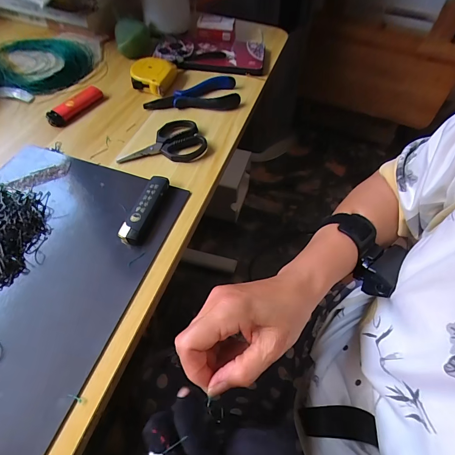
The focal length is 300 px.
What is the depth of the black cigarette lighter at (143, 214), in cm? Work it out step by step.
Edges: (167, 178), (126, 243)
Actual span: about 7.4 cm
Apparent span = sqrt((167 - 126)^2 + (243 - 178)^2) = 77 px
Distance = focal length * actual span / apparent span = 300 * 7.4 / 77 = 28.8 cm
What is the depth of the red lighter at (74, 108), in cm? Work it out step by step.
Edges: (49, 123), (101, 91)
Actual span: about 7.7 cm
Apparent span = sqrt((101 - 49)^2 + (123 - 91)^2) = 61 px
Distance = focal length * actual span / apparent span = 300 * 7.7 / 61 = 37.9 cm
